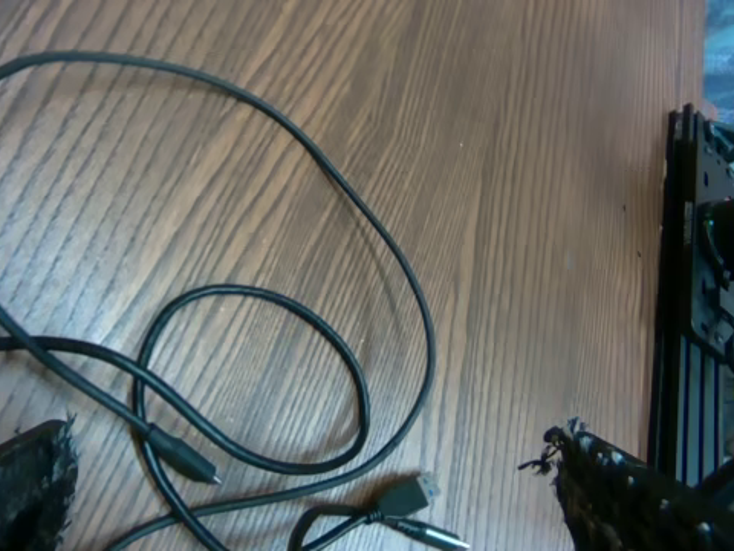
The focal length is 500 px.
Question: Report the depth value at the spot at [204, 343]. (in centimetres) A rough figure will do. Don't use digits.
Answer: twenty-two centimetres

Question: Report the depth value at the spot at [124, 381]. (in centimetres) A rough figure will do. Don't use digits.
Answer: nineteen centimetres

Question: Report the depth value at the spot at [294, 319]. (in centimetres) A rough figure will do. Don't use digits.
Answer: twenty-four centimetres

